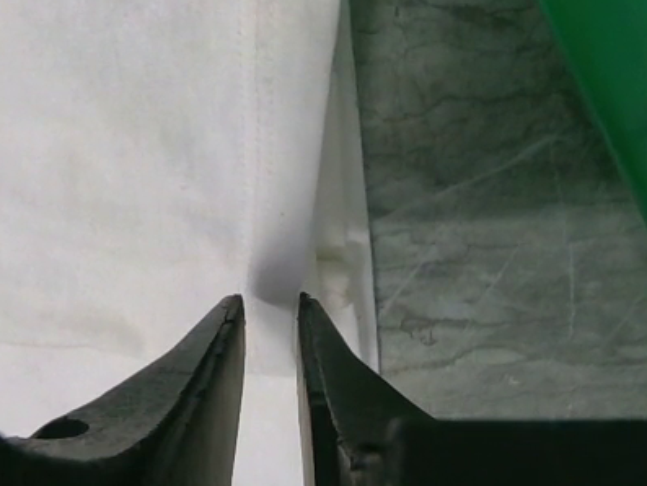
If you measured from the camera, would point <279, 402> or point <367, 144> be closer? Point <367, 144>
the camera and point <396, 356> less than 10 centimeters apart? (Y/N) N
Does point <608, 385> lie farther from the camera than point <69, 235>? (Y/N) Y
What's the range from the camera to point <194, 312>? 17.9 centimeters
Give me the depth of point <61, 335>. 18.8 centimeters
